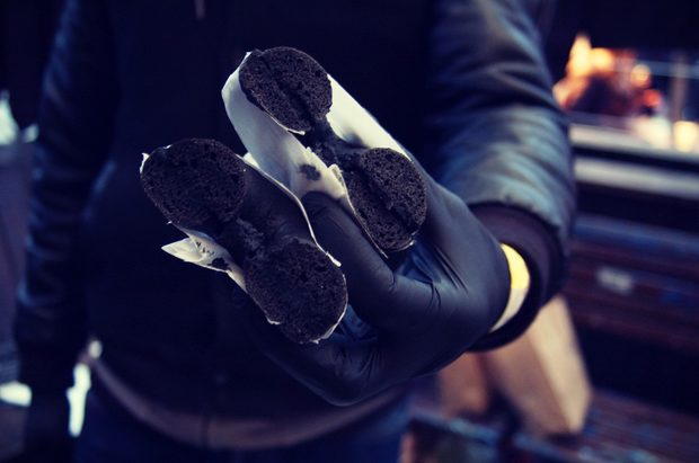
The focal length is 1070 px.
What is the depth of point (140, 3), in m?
0.80
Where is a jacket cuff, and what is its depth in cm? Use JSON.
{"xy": [534, 259], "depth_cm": 64.3}
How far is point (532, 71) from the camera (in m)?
0.73
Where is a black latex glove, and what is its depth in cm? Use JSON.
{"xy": [397, 301], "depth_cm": 52.5}
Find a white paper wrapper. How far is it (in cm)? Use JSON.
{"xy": [223, 259], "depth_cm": 50.7}
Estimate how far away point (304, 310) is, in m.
0.50
